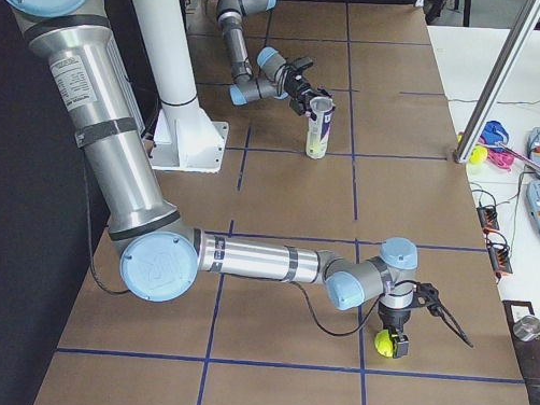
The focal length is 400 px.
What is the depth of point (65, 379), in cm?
99.8
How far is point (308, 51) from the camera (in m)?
1.876
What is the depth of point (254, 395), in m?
0.973
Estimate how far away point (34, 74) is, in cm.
96.8
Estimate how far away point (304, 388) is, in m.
0.983
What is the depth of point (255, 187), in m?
1.368
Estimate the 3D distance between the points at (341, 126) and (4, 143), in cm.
111.8
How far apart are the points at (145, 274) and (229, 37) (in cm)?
122.8
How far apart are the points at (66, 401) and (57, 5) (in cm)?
85.6
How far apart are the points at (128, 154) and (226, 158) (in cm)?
87.5
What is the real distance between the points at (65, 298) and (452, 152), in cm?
141.1
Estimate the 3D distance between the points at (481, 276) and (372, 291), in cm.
55.6
